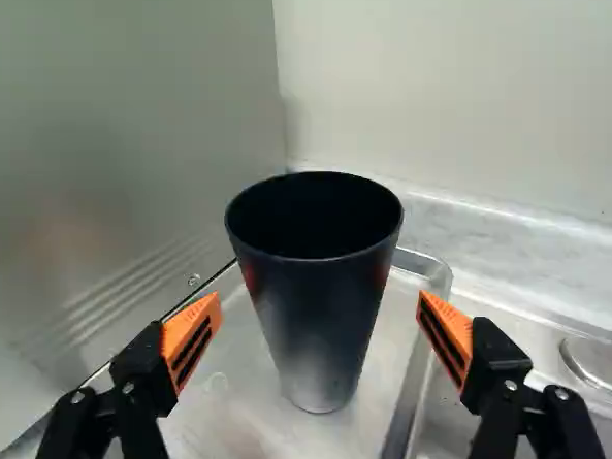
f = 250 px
The extra depth of the tray @ (235, 387) over the cup @ (318, 283) is 13.7 centimeters.
